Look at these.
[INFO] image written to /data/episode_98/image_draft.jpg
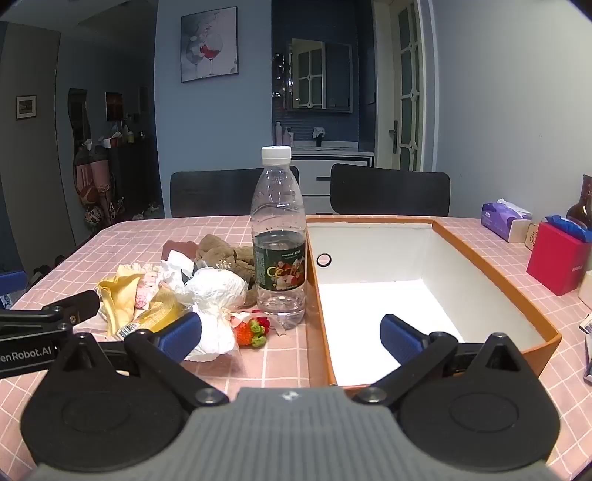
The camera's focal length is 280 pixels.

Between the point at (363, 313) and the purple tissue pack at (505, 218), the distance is 55 cm.
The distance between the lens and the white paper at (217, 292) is 29 cm.
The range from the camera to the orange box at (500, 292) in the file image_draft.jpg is 24 cm.
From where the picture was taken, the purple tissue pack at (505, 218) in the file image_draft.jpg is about 59 cm away.
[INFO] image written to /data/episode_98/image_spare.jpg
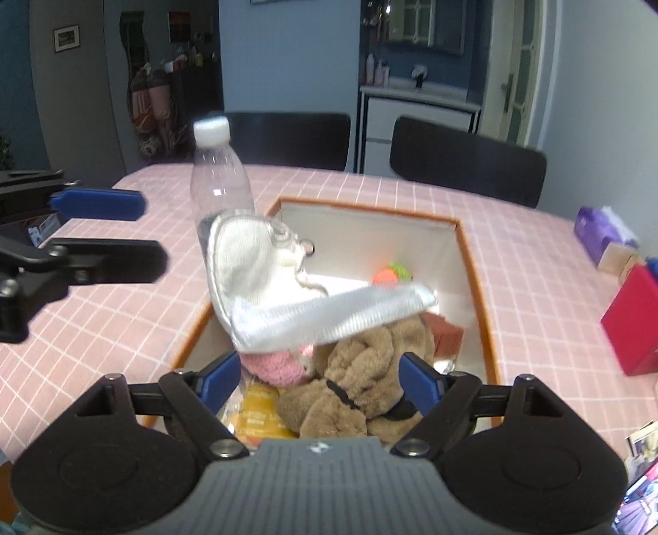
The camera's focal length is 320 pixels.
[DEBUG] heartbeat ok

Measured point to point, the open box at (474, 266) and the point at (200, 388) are 25 cm apart.
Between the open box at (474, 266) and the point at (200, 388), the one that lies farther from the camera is the open box at (474, 266).
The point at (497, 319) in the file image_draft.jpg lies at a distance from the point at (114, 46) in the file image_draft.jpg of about 393 cm.
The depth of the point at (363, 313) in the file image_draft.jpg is 37 cm.
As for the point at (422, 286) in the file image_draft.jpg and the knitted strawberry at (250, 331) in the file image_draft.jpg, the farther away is the point at (422, 286) in the file image_draft.jpg.
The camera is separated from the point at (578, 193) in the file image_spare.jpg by 68 cm.
